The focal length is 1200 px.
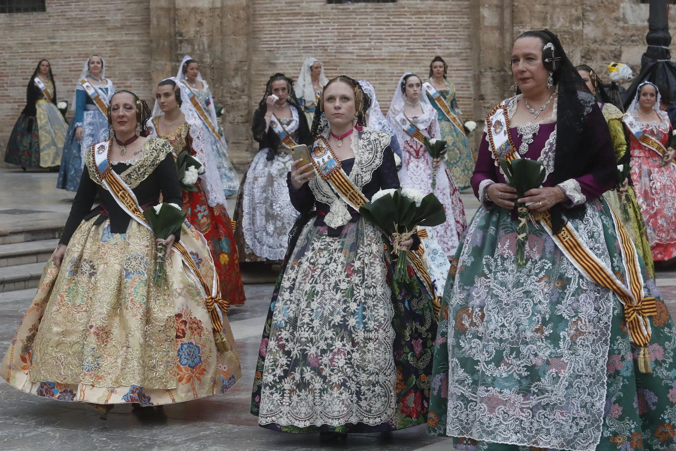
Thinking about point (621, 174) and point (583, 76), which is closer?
point (621, 174)

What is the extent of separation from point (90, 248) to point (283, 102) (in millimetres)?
4800

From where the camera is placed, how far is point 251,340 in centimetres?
811

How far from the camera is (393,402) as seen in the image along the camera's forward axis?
5.32 meters

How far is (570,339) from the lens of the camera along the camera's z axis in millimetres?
4747

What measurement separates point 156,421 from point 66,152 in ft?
33.0

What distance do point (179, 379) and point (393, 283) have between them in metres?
1.20

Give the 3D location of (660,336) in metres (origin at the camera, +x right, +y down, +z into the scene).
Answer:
(1.33, 0.46, 4.96)

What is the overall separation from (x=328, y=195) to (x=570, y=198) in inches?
48.6

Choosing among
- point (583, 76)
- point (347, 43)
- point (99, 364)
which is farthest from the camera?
point (347, 43)

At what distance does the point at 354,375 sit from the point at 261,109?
19.0 feet

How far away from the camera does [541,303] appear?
480 cm

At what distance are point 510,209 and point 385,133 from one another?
0.99 meters

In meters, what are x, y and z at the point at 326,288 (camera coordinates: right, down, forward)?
(-0.05, 0.28, 5.37)

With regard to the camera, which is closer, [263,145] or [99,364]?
[99,364]

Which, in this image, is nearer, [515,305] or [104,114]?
[515,305]

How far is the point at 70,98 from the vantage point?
21.1 meters

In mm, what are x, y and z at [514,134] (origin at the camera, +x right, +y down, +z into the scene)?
(745, -384, 5075)

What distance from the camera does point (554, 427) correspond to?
15.4ft

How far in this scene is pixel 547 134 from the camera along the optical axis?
197 inches

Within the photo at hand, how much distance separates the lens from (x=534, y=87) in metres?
5.03

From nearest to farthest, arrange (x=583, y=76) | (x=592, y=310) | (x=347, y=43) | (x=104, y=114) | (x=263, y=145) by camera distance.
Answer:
(x=592, y=310)
(x=583, y=76)
(x=263, y=145)
(x=104, y=114)
(x=347, y=43)

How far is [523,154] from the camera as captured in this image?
504 centimetres
